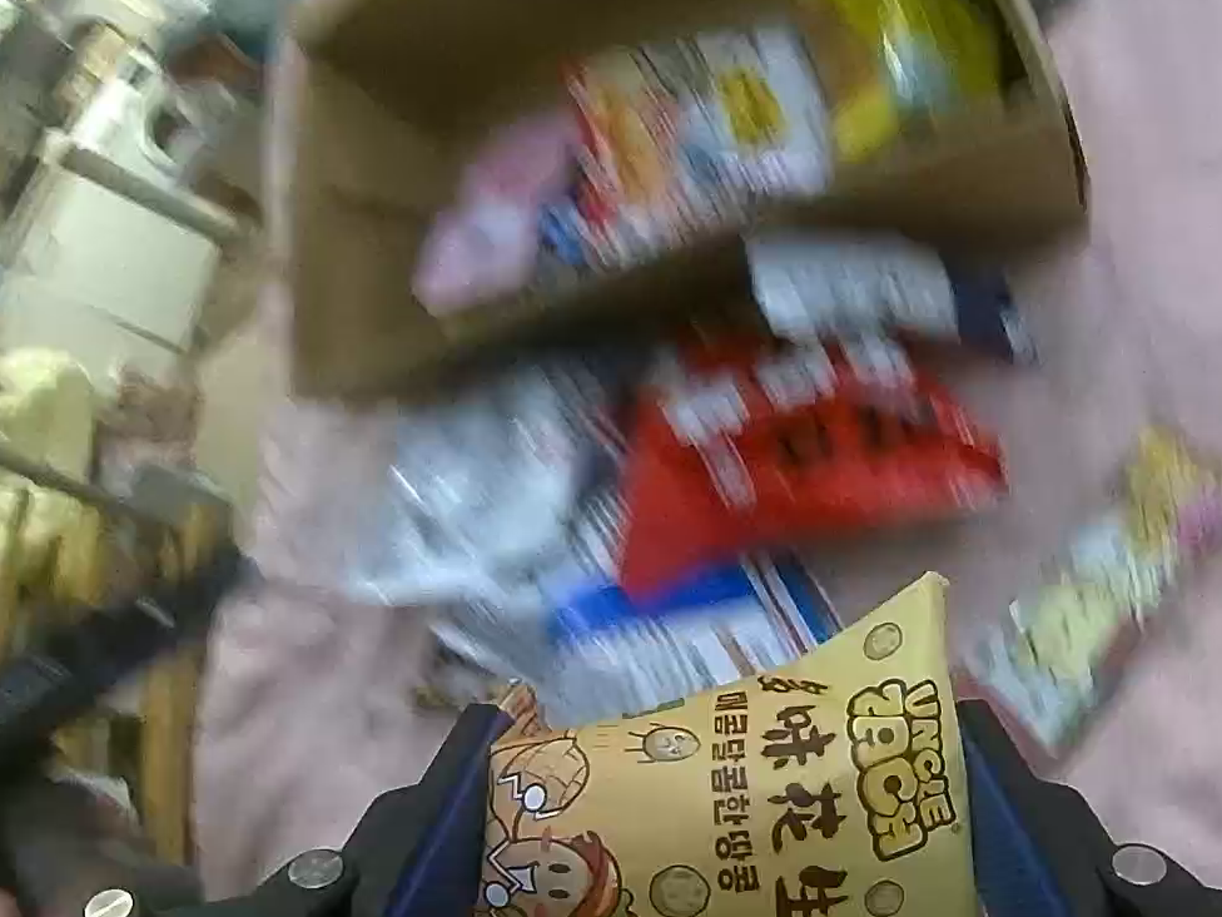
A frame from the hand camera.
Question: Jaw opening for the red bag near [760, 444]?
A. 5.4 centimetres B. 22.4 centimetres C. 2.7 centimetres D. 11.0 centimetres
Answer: A

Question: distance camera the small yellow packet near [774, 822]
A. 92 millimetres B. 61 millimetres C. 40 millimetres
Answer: A

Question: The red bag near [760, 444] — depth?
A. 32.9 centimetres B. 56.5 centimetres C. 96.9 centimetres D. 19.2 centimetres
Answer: D

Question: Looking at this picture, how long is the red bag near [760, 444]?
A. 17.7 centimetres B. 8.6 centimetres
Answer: B

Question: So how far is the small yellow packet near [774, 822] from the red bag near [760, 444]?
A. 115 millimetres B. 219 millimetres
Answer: A

